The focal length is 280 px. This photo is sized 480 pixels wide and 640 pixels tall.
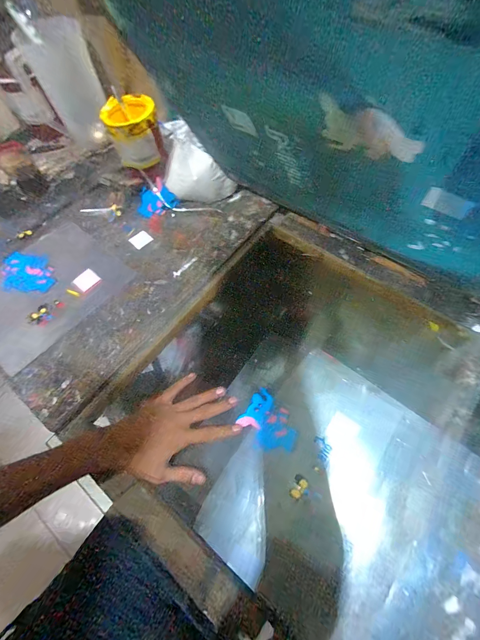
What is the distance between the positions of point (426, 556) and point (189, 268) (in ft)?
1.836

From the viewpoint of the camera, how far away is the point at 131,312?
524mm

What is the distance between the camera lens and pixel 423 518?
0.372 metres

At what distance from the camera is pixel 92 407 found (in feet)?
1.498

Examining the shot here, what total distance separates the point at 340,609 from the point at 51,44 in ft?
3.637

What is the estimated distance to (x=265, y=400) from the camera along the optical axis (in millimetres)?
441

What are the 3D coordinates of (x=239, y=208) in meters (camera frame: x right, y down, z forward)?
(-0.001, -0.248, 0.631)

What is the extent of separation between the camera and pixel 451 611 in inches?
12.92

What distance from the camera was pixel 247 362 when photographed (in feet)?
1.529

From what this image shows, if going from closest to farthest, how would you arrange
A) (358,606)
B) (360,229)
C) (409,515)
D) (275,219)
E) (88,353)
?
(358,606), (409,515), (88,353), (360,229), (275,219)

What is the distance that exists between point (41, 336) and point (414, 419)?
0.632 m

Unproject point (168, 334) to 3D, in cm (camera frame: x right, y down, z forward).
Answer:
(-13.0, 2.6, 51.2)

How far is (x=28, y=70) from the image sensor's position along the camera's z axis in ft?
1.978

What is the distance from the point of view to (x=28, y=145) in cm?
72.0

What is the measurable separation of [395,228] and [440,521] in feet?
1.499

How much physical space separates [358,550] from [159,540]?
26.2cm

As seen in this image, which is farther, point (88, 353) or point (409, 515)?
point (88, 353)

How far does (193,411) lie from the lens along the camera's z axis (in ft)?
1.405

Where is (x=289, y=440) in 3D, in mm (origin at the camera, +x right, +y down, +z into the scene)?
(73, 177, 415)

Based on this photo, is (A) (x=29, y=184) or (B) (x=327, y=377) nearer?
(B) (x=327, y=377)

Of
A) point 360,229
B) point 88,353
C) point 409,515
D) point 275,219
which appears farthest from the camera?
point 275,219

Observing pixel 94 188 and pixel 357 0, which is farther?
pixel 94 188

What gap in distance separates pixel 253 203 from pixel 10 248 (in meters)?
0.530
